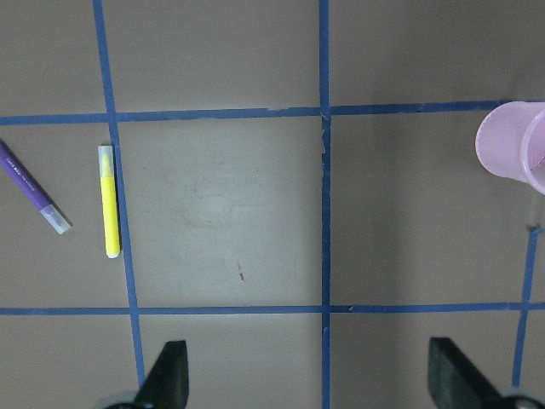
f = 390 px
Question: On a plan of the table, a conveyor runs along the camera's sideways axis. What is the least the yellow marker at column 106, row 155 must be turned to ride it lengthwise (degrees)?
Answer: About 90 degrees

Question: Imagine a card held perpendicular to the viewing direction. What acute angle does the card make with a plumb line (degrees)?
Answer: About 77 degrees

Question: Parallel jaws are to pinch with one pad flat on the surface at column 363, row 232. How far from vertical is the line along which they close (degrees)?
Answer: About 0 degrees

